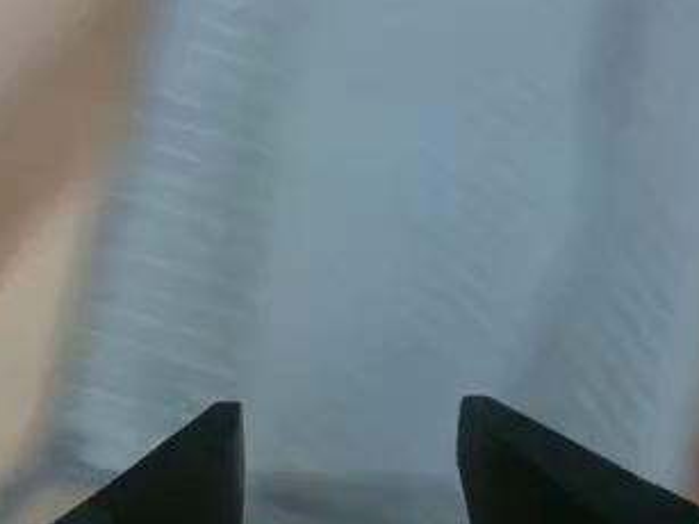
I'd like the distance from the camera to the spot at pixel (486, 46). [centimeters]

19.3 cm.

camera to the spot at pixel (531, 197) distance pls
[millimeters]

190 mm.

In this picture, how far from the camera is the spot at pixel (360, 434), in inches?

7.0 in.

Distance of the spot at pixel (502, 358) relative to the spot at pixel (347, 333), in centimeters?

3.9 cm.

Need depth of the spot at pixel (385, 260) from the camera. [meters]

0.183 m.

